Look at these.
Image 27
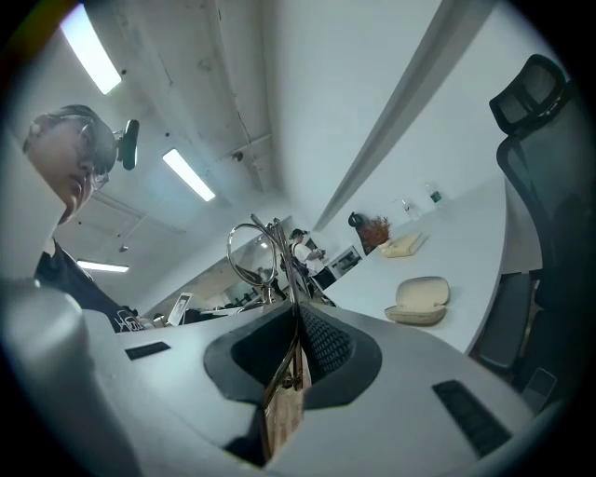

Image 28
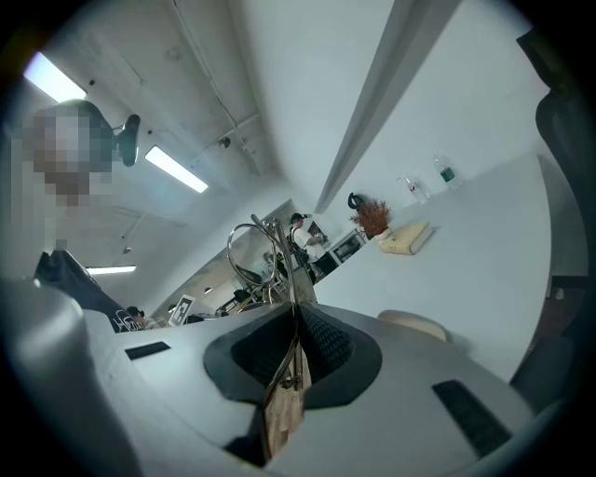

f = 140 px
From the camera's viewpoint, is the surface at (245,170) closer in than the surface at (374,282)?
no
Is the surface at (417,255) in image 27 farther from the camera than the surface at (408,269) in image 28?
yes
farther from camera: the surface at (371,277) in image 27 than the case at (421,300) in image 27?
yes
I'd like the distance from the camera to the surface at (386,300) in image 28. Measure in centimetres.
about 35.7 centimetres
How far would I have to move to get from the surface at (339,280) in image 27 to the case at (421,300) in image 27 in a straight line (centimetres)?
about 80.5 centimetres
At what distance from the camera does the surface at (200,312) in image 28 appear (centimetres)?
about 20.3 centimetres
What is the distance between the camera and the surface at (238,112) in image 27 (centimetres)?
about 139.7 centimetres
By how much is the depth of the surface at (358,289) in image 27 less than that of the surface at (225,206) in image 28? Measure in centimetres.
247.3 centimetres
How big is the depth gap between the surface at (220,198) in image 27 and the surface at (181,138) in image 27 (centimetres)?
about 157.8 centimetres
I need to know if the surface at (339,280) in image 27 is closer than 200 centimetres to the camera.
yes
